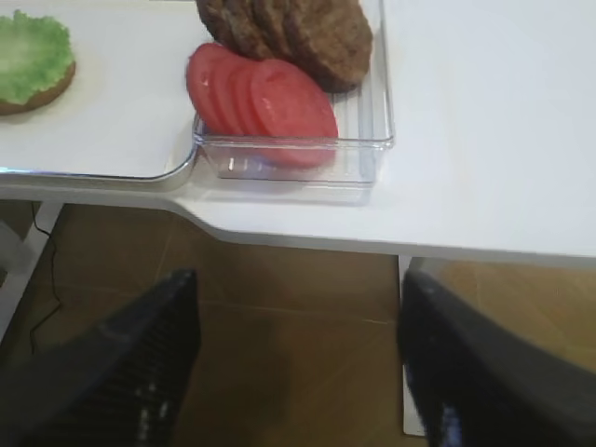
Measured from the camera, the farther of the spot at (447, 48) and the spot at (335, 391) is the spot at (335, 391).
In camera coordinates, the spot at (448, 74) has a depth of 40 cm.
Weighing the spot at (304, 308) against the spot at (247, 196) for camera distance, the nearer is the spot at (247, 196).
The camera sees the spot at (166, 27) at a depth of 44 cm.
